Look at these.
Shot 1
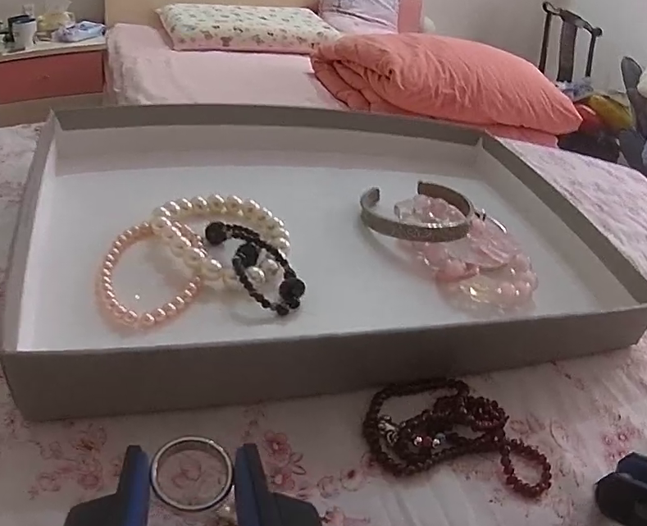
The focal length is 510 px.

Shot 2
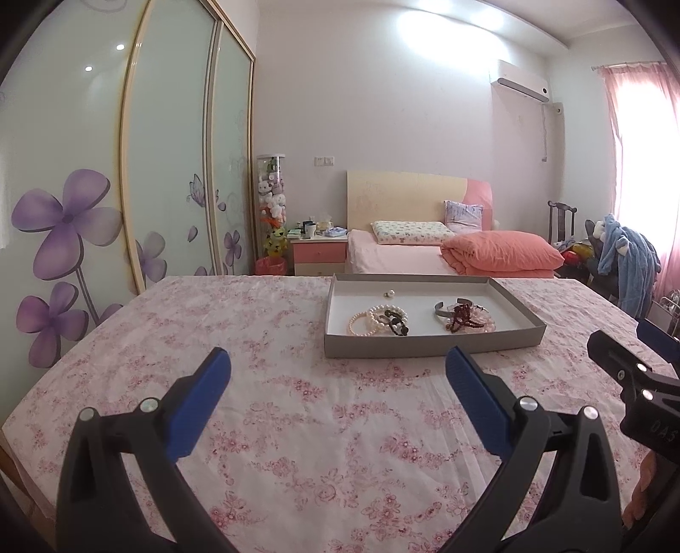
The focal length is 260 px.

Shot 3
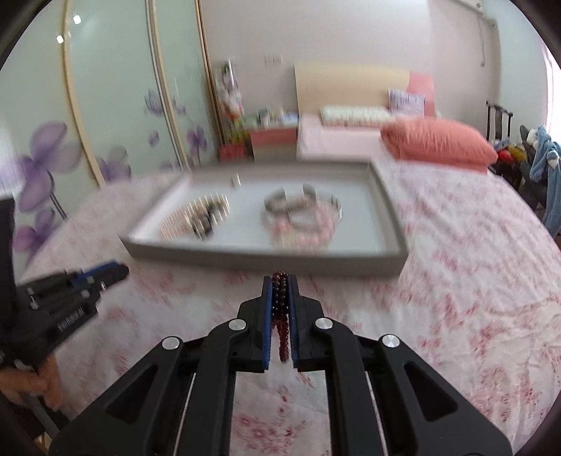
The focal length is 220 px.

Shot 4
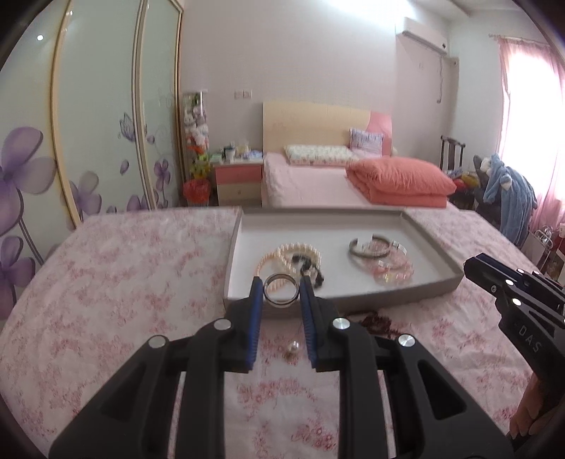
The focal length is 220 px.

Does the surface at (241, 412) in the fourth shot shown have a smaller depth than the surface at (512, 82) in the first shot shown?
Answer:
yep
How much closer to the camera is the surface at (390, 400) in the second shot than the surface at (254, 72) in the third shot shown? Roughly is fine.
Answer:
60 in
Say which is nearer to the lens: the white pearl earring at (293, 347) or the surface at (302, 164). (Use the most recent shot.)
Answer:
the white pearl earring at (293, 347)
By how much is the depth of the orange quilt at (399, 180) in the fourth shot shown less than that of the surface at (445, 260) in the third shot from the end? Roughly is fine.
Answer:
20 in
